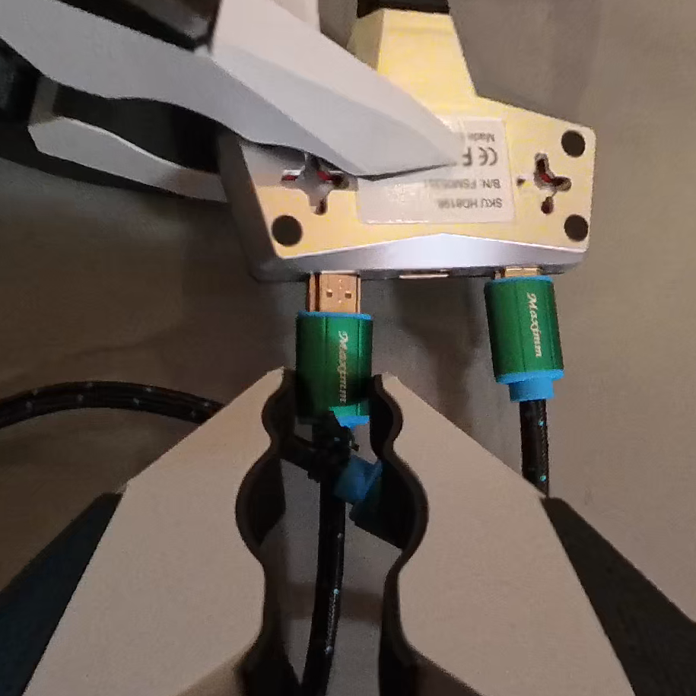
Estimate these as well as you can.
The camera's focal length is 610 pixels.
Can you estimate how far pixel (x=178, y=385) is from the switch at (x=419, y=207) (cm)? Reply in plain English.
Straight-line distance, the switch at (x=419, y=207) to pixel (x=178, y=385): 8.2cm.
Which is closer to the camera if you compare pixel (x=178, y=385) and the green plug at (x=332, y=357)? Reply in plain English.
Comparing pixel (x=178, y=385) with the green plug at (x=332, y=357), the nearer to the camera is the green plug at (x=332, y=357).
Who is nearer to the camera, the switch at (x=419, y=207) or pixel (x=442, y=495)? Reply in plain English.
In the comparison between the switch at (x=419, y=207) and pixel (x=442, y=495), the closer to the camera is pixel (x=442, y=495).
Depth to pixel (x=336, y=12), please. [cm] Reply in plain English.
Pixel (x=336, y=12) sits 21.5cm from the camera.
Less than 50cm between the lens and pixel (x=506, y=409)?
yes
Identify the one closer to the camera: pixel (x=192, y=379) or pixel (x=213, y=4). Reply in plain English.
Between pixel (x=192, y=379) and pixel (x=213, y=4), the lens is nearest to pixel (x=213, y=4).
